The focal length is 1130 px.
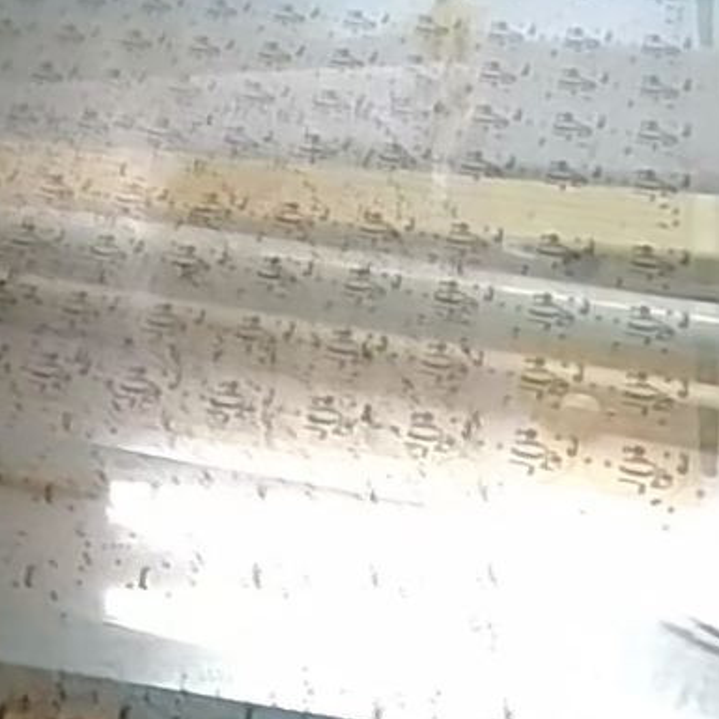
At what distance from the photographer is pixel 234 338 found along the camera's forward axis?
0.400 metres

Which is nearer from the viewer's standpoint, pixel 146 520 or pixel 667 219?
pixel 146 520

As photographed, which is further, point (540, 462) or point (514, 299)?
point (514, 299)

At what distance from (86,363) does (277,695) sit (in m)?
0.143

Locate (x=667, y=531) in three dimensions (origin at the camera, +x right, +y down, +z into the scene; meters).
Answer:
(0.091, 0.050, 0.352)

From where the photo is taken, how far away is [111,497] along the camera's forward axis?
0.347 m

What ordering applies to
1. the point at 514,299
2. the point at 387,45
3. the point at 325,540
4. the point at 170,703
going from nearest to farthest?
the point at 170,703 < the point at 325,540 < the point at 514,299 < the point at 387,45

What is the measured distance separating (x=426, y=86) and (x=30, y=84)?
179mm

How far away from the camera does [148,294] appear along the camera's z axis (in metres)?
0.414

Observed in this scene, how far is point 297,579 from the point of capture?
33.1cm

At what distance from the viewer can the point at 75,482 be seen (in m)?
0.352

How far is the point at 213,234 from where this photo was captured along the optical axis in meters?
0.433

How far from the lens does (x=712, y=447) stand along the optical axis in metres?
0.369

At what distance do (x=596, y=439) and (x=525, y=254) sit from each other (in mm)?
82

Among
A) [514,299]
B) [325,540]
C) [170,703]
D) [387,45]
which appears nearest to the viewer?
[170,703]

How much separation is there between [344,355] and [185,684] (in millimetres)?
130

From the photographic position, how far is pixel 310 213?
439 mm

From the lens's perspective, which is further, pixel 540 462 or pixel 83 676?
pixel 540 462

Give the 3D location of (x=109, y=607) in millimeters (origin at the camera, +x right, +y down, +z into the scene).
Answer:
(-71, 69, 319)

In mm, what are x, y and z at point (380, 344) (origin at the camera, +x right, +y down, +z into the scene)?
(7, -6, 397)

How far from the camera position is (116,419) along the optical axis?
0.372 metres

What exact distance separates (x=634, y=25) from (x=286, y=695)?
346 mm

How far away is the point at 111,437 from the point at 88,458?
0.011m
